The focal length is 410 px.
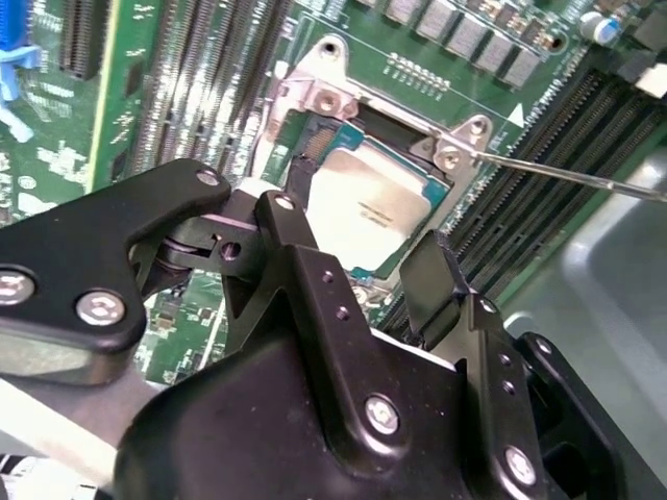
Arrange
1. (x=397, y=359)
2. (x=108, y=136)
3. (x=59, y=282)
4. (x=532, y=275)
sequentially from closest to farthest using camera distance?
(x=59, y=282) → (x=397, y=359) → (x=108, y=136) → (x=532, y=275)

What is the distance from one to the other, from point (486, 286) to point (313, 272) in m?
0.12

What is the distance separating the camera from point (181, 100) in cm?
13.1

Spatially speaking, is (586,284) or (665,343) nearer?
(665,343)

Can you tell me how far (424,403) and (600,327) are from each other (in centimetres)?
10.5

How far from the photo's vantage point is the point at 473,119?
0.14 metres

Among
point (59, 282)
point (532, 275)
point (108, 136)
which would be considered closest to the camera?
point (59, 282)

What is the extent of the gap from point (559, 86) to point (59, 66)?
0.499 ft

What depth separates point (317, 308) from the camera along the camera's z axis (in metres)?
0.08

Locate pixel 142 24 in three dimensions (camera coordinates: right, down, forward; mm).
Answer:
(-49, -58, 105)

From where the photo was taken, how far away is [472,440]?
0.07 meters

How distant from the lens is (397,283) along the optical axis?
0.18m

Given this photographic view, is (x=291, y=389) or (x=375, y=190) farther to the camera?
(x=375, y=190)

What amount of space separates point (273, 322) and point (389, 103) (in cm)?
8.1

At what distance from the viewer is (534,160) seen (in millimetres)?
145

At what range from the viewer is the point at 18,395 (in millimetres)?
57

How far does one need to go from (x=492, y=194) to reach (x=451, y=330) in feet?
0.21

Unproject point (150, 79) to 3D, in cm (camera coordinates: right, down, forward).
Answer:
(-5.6, -5.2, 12.7)

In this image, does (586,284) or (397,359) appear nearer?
(397,359)

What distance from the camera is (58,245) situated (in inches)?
2.69

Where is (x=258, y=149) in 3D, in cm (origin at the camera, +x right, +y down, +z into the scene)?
(-2.5, -3.4, 14.2)

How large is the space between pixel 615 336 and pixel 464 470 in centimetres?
10.5

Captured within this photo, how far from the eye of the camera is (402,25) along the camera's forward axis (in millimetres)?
121
